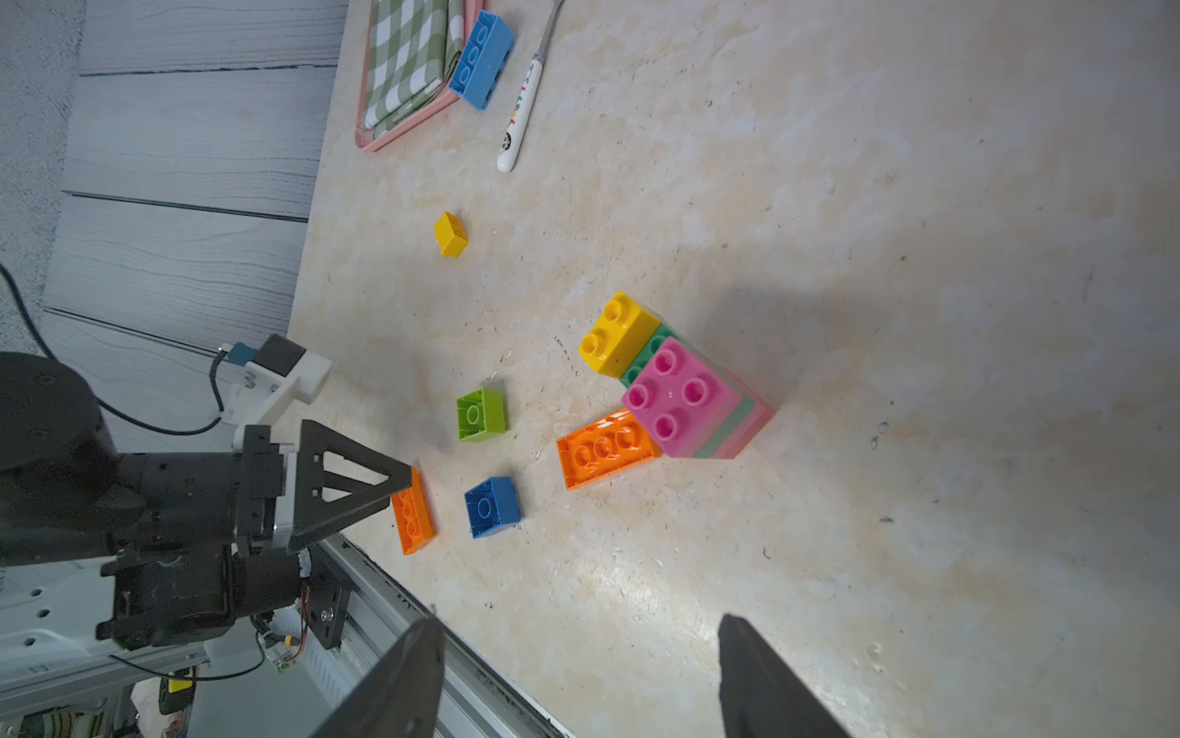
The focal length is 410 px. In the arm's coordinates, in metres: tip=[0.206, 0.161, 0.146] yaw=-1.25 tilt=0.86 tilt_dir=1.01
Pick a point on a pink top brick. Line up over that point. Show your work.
Pink top brick: at (682, 401)
Spot straight below the gripper: (750, 543)
Offset right in the image ~ 0.000 m
Offset up in the image ~ 0.057 m
Image right, in the arm's axes = (cos(yaw), sin(yaw)) = (cos(-1.25), sin(-1.25)) = (0.315, -0.949)
Image up, in the arm's axes = (-sin(yaw), cos(yaw)) = (0.949, 0.315)
Move = offset right * image right + offset up * image up = 0.000 * (0.315, -0.949) + 0.057 * (0.949, 0.315) = (0.054, 0.018) m
Goal = tip + move = (0.206, 0.161) + (0.054, 0.018) = (0.260, 0.179) m
Distance to move = sqrt(0.054**2 + 0.018**2) = 0.057 m
Already lined up (within 0.02 m)? 0.057 >= 0.02, so no
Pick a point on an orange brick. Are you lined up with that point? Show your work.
Orange brick: at (612, 444)
Spot straight below the gripper: (750, 543)
Offset right in the image ~ -0.071 m
Offset up in the image ~ 0.046 m
Image right, in the arm's axes = (cos(yaw), sin(yaw)) = (cos(-1.25), sin(-1.25)) = (0.315, -0.949)
Image up, in the arm's axes = (-sin(yaw), cos(yaw)) = (0.949, 0.315)
Move = offset right * image right + offset up * image up = -0.071 * (0.315, -0.949) + 0.046 * (0.949, 0.315) = (0.021, 0.082) m
Goal = tip + move = (0.206, 0.161) + (0.021, 0.082) = (0.227, 0.243) m
Distance to move = sqrt(0.021**2 + 0.082**2) = 0.085 m
Lined up (within 0.02 m)? 0.085 >= 0.02, so no
